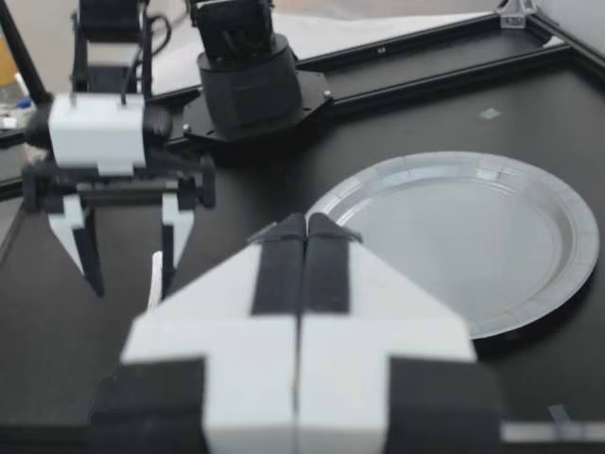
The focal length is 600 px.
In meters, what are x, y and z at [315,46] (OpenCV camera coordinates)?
(0.026, -0.318, 1.010)

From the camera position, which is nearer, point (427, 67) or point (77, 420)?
point (77, 420)

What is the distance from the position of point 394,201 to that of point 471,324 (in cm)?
19.1

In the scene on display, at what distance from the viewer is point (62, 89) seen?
94.7 centimetres

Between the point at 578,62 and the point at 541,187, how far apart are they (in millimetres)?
316

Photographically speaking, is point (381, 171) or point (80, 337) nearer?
point (80, 337)

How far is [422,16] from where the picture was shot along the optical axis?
101.6 cm

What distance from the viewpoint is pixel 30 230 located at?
28.21 inches

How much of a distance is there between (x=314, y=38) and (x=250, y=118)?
35.4 cm

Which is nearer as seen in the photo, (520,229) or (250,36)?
(520,229)

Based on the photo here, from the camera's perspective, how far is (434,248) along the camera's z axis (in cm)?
52.7

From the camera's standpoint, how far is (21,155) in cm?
91.1

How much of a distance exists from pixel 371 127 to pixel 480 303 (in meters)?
0.343

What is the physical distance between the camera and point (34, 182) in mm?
410

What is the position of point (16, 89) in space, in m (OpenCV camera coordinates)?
(-1.856, -0.963, 3.942)

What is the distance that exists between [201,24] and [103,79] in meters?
0.287

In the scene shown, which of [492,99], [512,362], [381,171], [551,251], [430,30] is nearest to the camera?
[512,362]

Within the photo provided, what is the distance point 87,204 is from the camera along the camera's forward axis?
42.1 cm

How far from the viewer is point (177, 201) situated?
42.8cm

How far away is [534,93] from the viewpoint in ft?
2.395

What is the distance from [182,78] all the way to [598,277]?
72.9 cm

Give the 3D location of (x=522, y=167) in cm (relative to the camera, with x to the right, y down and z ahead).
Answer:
(21.2, -6.5, 57.4)

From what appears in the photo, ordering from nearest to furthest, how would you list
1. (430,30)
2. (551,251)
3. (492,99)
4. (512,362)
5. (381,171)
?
(512,362) → (551,251) → (381,171) → (492,99) → (430,30)
